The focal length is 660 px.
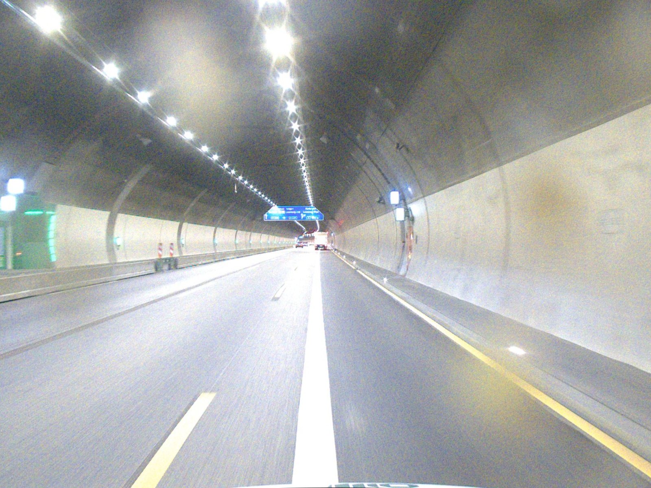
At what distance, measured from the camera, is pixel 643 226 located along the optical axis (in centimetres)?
823

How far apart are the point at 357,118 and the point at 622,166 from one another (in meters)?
17.6

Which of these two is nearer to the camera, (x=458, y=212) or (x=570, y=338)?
(x=570, y=338)

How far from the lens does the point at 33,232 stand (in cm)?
3121

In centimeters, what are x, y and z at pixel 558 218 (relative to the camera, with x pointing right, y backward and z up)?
(395, -1110, 41)

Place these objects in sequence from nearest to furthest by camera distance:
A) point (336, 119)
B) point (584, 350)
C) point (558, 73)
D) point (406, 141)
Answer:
point (584, 350) → point (558, 73) → point (406, 141) → point (336, 119)

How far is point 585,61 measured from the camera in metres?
8.79

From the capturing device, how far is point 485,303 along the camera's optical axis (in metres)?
14.8

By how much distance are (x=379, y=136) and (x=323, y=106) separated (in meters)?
3.94

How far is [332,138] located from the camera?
114 feet

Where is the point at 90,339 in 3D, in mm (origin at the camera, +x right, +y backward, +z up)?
(-3564, -10008, -1378)

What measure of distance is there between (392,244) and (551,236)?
80.3 feet

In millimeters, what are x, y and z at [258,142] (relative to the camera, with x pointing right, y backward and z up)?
(-4738, -46140, 6822)

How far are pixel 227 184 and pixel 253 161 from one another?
8.48 meters

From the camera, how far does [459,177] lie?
58.6 ft

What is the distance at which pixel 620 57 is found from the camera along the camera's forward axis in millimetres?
7964

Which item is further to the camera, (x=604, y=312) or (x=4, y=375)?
(x=604, y=312)

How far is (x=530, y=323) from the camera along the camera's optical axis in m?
11.6

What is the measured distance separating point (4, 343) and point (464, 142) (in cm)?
1101

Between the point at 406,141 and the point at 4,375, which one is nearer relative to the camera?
the point at 4,375

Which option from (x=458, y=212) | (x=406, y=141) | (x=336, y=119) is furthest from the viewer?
(x=336, y=119)

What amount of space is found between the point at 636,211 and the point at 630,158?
0.66m

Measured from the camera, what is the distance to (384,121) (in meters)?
22.5
